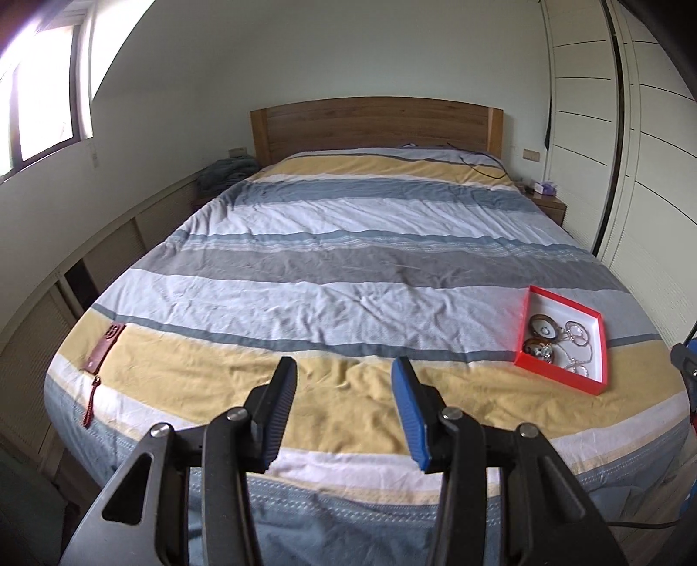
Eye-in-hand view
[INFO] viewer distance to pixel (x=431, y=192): 112 cm
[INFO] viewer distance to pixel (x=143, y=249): 132 cm
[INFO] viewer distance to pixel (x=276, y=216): 96 cm
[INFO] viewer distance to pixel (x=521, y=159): 159 cm
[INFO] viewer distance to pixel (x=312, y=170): 142 cm
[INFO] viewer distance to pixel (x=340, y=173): 139 cm
